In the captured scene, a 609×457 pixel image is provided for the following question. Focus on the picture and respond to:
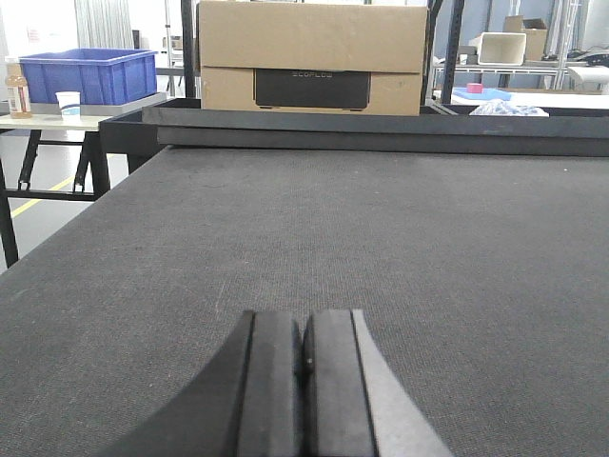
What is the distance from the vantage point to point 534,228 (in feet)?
1.94

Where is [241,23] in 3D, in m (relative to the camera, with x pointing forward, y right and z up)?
(0.922, -0.099, 0.360)

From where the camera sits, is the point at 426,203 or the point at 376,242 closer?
the point at 376,242

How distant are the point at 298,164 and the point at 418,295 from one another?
1.571ft

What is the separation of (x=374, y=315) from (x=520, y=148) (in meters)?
0.72

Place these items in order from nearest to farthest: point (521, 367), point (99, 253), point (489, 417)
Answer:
1. point (489, 417)
2. point (521, 367)
3. point (99, 253)

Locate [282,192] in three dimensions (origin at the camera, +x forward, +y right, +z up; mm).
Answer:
(708, -15, 23)

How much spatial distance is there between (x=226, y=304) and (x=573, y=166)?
772 mm

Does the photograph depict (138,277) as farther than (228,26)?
No

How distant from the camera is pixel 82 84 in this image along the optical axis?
1.45 m

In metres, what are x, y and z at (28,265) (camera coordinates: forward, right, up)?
(0.483, -0.268, -0.058)

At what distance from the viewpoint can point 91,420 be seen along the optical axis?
286 mm

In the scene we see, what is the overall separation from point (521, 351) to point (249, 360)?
0.33 m

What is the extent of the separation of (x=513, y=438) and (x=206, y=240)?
361 mm

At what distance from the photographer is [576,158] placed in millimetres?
938

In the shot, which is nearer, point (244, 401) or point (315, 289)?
point (244, 401)

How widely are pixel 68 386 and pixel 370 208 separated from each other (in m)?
0.44

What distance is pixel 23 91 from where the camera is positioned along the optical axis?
4.543 feet

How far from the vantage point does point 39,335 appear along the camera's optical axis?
0.37 m

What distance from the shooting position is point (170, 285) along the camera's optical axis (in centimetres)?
44.2

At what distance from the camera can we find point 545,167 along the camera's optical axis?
88.0 cm

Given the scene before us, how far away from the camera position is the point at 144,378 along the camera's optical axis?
0.32 meters

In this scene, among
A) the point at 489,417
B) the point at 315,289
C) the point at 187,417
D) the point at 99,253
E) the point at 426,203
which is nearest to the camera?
the point at 187,417
